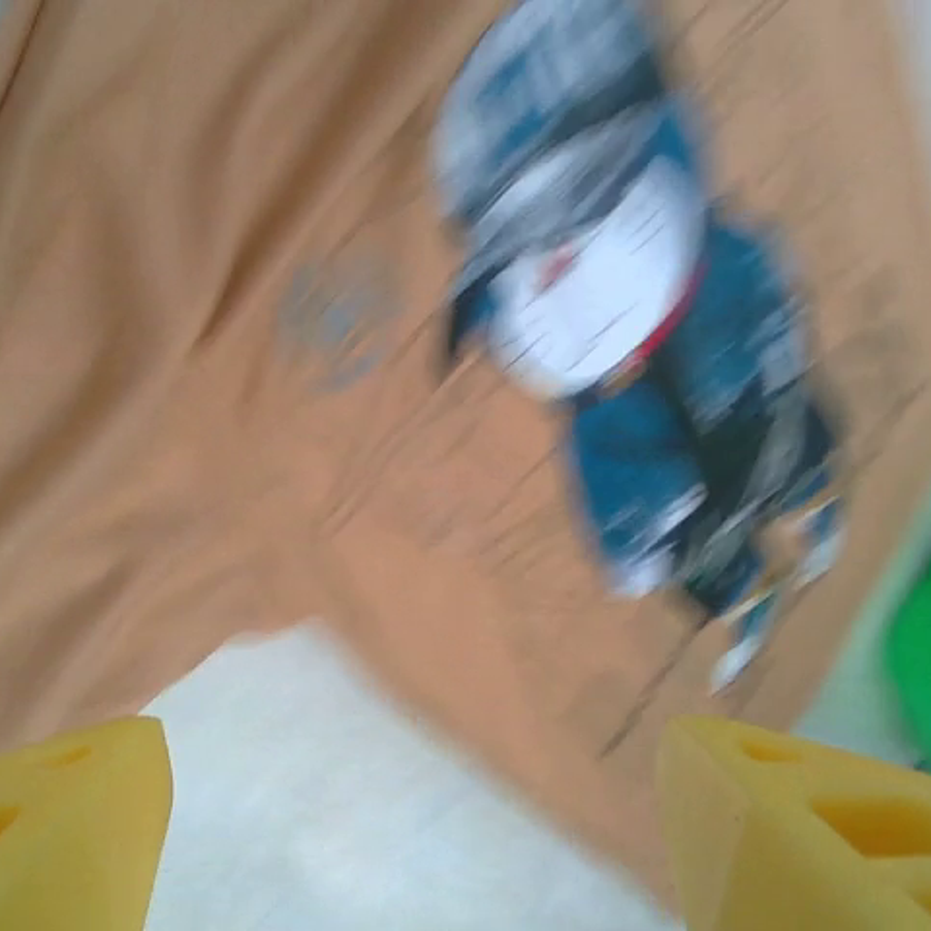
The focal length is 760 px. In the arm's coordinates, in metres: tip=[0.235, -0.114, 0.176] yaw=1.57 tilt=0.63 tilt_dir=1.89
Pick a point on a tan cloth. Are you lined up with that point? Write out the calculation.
Tan cloth: pixel (99, 470)
Where the gripper would land if lowered vertically: (91, 472)
Error right in the picture ≈ 0.002 m
Error up in the picture ≈ 0.000 m
Picture right, in the arm's axes = (cos(yaw), sin(yaw)) = (cos(1.57), sin(1.57)) = (0.001, 1.000)
Picture up, in the arm's axes = (-sin(yaw), cos(yaw)) = (-1.000, 0.001)
Move = error right * picture right + error up * picture up = 0.002 * (0.001, 1.000) + 0.000 * (-1.000, 0.001) = (0.000, 0.002) m
Goal = tip + move = (0.235, -0.114) + (0.000, 0.002) = (0.235, -0.112) m
Length of the move = sqrt(0.000^2 + 0.002^2) = 0.002 m
Lined up (within 0.02 m)? 0.002 < 0.02, so yes
